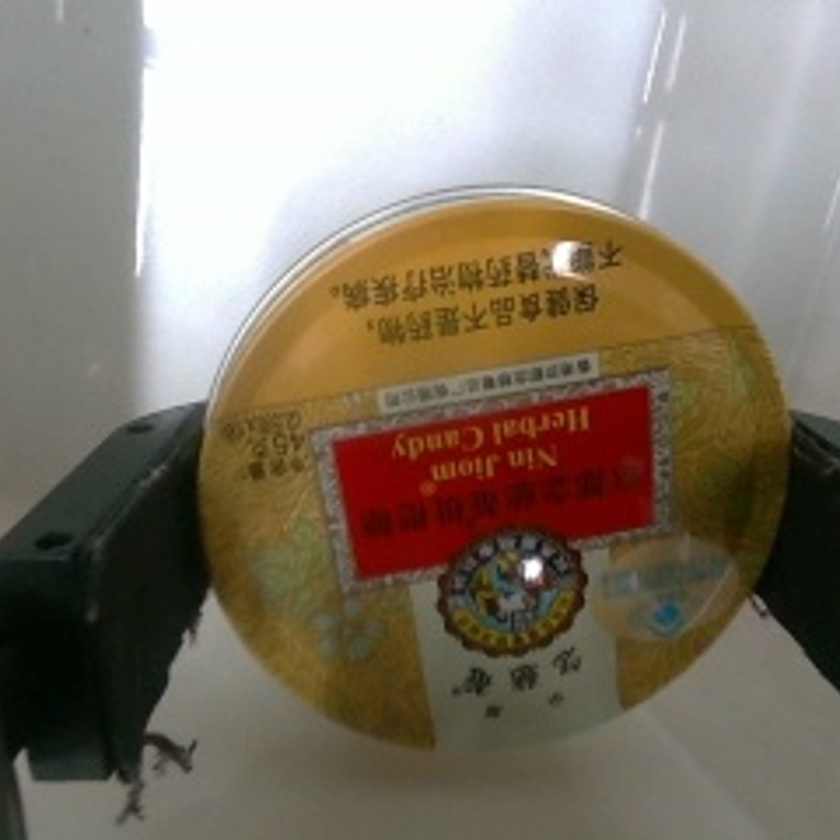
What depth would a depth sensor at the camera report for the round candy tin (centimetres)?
8.1
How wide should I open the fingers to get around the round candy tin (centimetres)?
6.5
